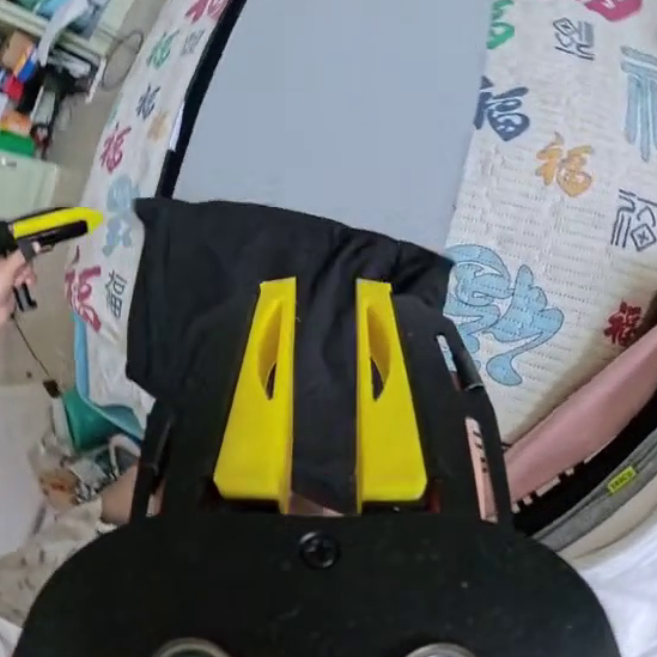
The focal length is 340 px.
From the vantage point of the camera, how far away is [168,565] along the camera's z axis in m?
0.044

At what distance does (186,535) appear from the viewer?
49 millimetres

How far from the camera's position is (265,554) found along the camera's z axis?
48mm

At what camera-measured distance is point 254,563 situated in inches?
1.83

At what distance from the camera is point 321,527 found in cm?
5.2

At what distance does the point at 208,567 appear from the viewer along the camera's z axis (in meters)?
0.045

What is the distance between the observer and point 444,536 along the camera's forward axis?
0.050 metres
